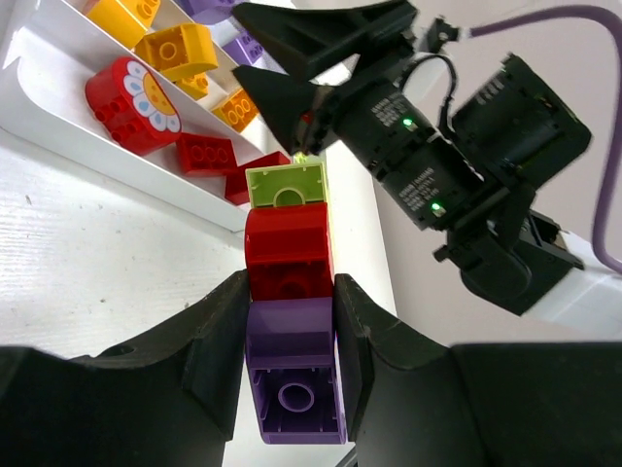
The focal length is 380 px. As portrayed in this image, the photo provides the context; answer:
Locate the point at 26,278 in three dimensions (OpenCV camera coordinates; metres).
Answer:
(-0.158, 0.022, 0.207)

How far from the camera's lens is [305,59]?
237mm

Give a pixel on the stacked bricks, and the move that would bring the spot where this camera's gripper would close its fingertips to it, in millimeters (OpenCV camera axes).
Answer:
(287, 253), offset (-3, -11, -12)

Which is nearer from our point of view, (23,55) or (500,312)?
(23,55)

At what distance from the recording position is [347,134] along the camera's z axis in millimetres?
282

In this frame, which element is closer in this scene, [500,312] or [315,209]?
[315,209]

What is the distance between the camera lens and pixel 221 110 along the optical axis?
35.3cm

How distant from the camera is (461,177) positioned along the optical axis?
257 mm

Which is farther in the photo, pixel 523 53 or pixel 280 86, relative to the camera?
pixel 523 53

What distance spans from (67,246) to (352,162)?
1.879 feet

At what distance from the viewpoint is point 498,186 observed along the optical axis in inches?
9.74

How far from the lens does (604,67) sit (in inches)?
26.81

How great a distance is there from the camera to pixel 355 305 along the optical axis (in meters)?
0.106

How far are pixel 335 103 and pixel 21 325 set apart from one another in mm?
227

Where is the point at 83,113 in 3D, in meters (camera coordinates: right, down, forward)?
(-0.155, -0.085, 0.254)

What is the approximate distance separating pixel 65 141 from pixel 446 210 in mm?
244

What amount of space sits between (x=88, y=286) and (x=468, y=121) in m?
0.260

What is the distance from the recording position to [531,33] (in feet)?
2.428
